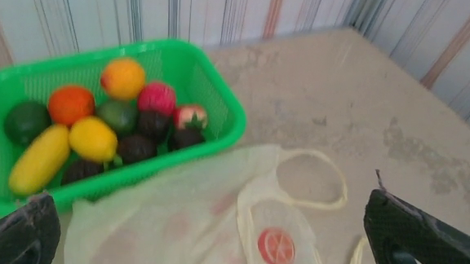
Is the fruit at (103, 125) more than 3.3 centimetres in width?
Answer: yes
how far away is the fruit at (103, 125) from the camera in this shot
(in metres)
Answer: 0.491 metres
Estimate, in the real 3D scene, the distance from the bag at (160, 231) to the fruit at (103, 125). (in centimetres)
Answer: 17.9 centimetres
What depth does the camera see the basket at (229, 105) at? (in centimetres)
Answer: 50.3 centimetres
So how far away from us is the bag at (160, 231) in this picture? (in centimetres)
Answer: 44.4 centimetres
